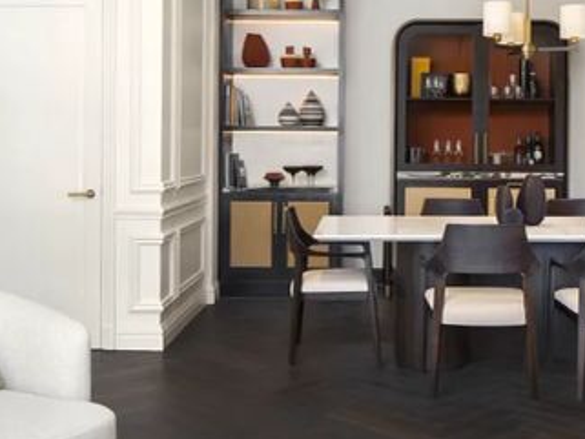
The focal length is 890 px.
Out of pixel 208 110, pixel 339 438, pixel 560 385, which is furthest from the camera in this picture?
pixel 208 110

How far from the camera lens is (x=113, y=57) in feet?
17.9

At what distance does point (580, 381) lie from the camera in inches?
160

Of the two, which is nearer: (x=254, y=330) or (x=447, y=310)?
(x=447, y=310)

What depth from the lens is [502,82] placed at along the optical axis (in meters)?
7.56

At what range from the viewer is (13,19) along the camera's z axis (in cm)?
544

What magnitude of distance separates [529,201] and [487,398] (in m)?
1.11

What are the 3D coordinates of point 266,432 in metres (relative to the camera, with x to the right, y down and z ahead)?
(-0.10, 0.89, 3.74)

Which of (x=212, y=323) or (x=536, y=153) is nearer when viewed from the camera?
(x=212, y=323)

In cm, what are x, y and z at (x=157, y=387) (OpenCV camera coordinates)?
(-67, 84, 454)

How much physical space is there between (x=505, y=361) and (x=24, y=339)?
9.24 ft

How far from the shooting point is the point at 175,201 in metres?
5.81

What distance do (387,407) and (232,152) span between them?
3.81 metres

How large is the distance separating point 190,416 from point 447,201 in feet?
8.08

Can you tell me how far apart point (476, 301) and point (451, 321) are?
163mm

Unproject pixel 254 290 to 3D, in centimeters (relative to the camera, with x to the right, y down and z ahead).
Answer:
(-30, 57, 719)

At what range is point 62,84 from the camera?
215 inches

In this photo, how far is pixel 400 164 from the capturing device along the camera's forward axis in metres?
7.44

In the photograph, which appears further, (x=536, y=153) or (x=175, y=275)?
(x=536, y=153)

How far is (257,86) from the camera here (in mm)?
7469

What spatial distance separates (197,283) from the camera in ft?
21.8

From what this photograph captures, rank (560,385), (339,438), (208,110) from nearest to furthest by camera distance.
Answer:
(339,438)
(560,385)
(208,110)

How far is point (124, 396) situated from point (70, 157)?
1.72m
